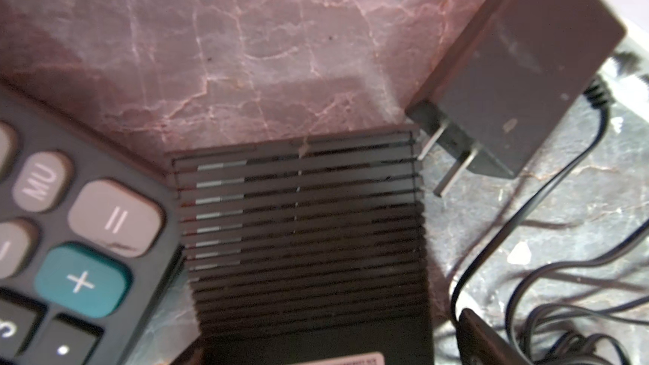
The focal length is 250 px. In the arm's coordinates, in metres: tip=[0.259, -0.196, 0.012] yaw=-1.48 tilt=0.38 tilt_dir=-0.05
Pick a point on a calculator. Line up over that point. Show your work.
Calculator: at (85, 256)
Going straight down, the gripper lands at: (344, 326)
Gap right in the picture ≈ -0.077 m
Gap up in the picture ≈ 0.032 m
Picture right, in the arm's axes = (cos(yaw), sin(yaw)) = (cos(-1.48), sin(-1.48)) = (0.091, -0.996)
Picture up, in the arm's axes = (-sin(yaw), cos(yaw)) = (0.996, 0.091)
Move = gap right * picture right + gap up * picture up = -0.077 * (0.091, -0.996) + 0.032 * (0.996, 0.091) = (0.025, 0.080) m
Target = tip + move = (0.259, -0.196) + (0.025, 0.080) = (0.284, -0.116) m
Distance to move = sqrt(0.025^2 + 0.080^2) = 0.084 m
Already lined up (within 0.02 m)? 0.084 >= 0.02, so no
